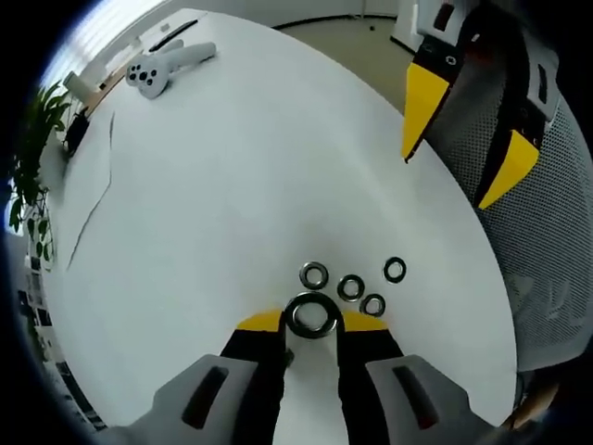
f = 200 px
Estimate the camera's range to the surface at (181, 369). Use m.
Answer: 0.118
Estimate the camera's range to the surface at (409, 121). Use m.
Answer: 0.075
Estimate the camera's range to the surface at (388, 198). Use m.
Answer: 0.139
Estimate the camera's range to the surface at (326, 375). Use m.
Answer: 0.117
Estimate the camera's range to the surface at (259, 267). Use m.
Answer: 0.134
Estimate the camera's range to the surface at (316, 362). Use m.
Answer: 0.120
